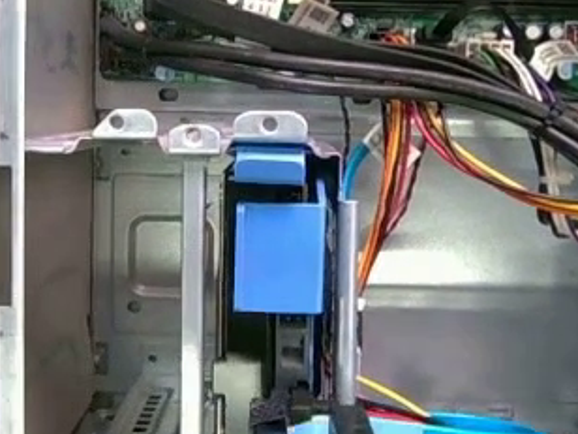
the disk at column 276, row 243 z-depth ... 7.0 inches
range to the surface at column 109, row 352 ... 13.3 inches
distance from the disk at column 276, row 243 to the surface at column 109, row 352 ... 7.4 inches
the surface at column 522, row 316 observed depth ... 13.5 inches
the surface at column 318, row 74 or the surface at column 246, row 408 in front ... the surface at column 246, row 408
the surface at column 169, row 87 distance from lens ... 12.6 inches
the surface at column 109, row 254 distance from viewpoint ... 13.1 inches
